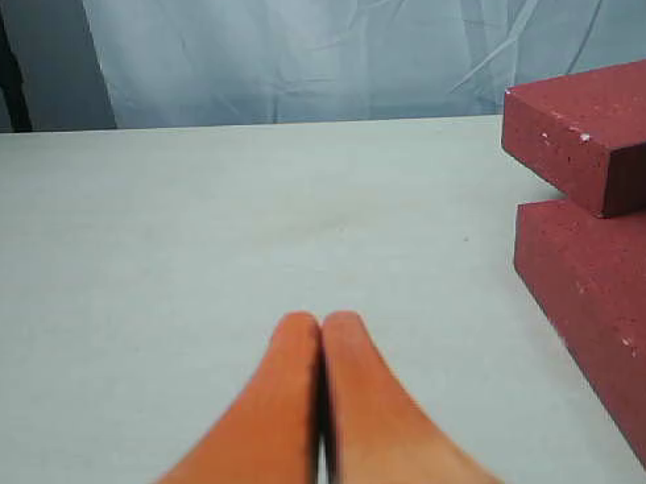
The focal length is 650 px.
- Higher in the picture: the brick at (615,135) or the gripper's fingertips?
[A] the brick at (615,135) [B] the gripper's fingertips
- A
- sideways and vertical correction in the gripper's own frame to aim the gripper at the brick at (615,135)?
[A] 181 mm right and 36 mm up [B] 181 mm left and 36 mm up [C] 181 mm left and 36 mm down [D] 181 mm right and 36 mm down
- D
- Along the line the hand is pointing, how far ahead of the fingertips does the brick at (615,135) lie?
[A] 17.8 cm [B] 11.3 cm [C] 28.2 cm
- C
